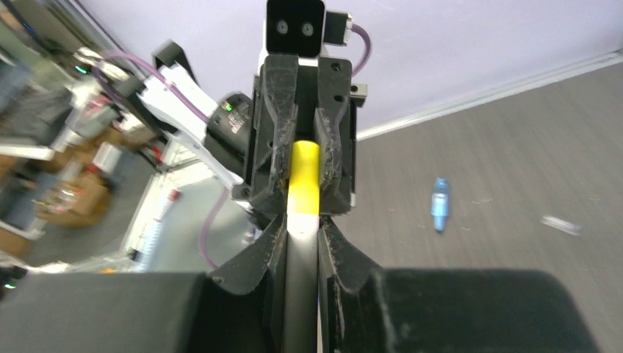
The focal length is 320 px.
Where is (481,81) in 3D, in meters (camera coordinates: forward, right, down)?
(0.751, 0.414, -0.236)

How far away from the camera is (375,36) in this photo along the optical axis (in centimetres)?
67.3

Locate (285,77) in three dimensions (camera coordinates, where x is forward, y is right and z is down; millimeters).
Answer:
(191, -13, -62)

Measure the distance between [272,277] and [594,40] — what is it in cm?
91.3

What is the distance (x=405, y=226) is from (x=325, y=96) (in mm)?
460

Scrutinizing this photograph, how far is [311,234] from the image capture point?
0.117 m

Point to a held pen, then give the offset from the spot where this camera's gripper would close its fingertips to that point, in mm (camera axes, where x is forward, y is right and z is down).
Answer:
[297,294], offset (-42, 0, 21)

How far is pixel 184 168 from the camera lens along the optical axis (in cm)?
104.3

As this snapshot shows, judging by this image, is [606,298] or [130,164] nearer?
[606,298]

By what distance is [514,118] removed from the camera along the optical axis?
63.6 cm

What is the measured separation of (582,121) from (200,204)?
34.54 inches

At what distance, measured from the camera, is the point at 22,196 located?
325.1 centimetres

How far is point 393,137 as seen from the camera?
744 mm

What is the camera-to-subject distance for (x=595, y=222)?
464 millimetres

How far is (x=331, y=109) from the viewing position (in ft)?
0.585

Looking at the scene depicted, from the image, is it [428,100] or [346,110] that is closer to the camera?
[346,110]

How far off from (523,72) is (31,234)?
12.771 ft

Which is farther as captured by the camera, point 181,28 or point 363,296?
point 181,28
